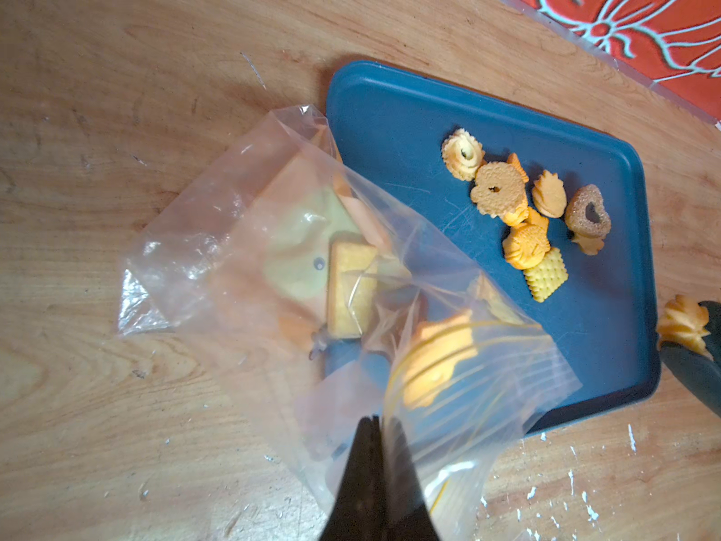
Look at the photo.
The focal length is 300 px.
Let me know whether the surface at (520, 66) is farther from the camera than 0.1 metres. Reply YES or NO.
YES
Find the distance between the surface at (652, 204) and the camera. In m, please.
about 0.359 metres
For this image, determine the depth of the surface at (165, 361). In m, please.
about 0.175 metres
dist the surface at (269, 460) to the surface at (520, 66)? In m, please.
about 0.382 metres
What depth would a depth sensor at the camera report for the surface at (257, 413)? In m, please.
about 0.188 metres
